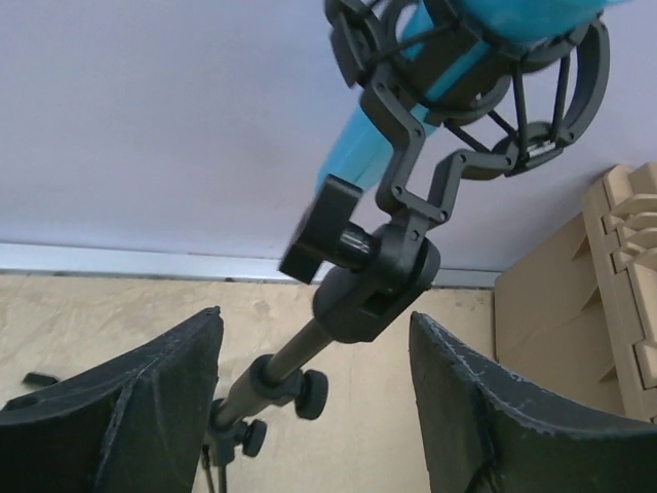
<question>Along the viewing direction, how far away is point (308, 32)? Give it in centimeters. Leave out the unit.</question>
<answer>22.8</answer>
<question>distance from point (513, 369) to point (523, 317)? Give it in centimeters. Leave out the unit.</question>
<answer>5.1</answer>
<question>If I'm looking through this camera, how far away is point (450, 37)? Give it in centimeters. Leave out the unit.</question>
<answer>11.9</answer>
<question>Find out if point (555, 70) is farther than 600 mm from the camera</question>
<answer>No</answer>
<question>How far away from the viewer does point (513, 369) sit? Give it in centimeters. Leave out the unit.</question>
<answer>41.2</answer>
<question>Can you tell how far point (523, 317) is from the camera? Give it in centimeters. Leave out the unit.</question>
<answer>42.7</answer>
